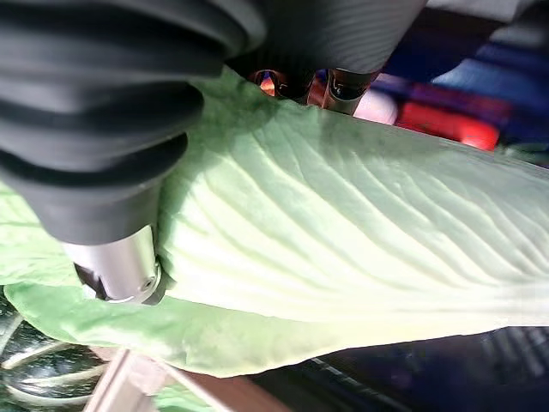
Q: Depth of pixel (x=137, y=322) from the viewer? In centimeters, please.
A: 11.3 centimeters
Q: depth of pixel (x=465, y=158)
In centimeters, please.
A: 9.5 centimeters
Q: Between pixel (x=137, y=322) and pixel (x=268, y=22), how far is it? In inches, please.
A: 4.5 inches
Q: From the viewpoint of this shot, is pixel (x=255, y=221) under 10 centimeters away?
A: yes
